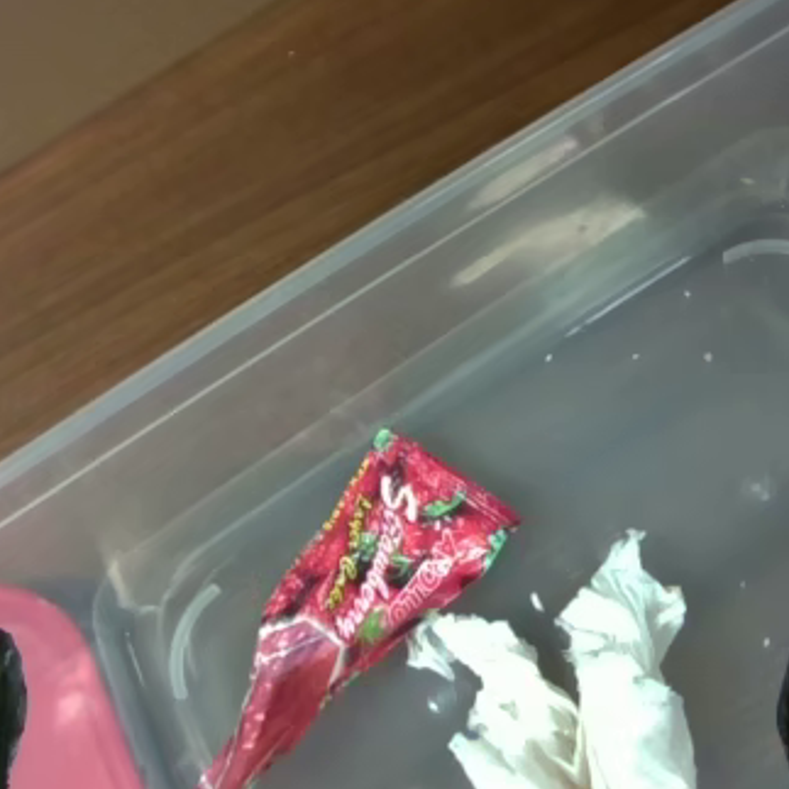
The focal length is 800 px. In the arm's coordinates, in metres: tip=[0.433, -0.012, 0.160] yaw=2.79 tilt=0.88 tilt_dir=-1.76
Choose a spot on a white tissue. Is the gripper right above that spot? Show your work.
White tissue: at (567, 763)
Spot straight below the gripper: (494, 718)
Error right in the image ≈ 0.019 m
Error up in the image ≈ -0.012 m
Image right, in the arm's axes = (cos(yaw), sin(yaw)) = (cos(2.79), sin(2.79)) = (-0.939, 0.344)
Image up, in the arm's axes = (-sin(yaw), cos(yaw)) = (-0.344, -0.939)
Move = error right × image right + error up × image up = 0.019 × (-0.939, 0.344) + (-0.012) × (-0.344, -0.939) = (-0.014, 0.018) m
Target = tip + move = (0.433, -0.012) + (-0.014, 0.018) = (0.419, 0.006) m
Length of the move = √((-0.014)² + 0.018²) = 0.023 m
Lined up (within 0.02 m)? 0.023 ≥ 0.02, so no
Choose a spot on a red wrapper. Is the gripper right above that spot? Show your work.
Red wrapper: at (411, 538)
Spot straight below the gripper: (494, 718)
Error right in the image ≈ -0.025 m
Error up in the image ≈ 0.053 m
Image right, in the arm's axes = (cos(yaw), sin(yaw)) = (cos(2.79), sin(2.79)) = (-0.939, 0.344)
Image up, in the arm's axes = (-sin(yaw), cos(yaw)) = (-0.344, -0.939)
Move = error right × image right + error up × image up = -0.025 × (-0.939, 0.344) + 0.053 × (-0.344, -0.939) = (0.005, -0.058) m
Target = tip + move = (0.433, -0.012) + (0.005, -0.058) = (0.438, -0.070) m
Length of the move = √(0.005² + (-0.058)²) = 0.058 m
Lined up (within 0.02 m)? 0.058 ≥ 0.02, so no
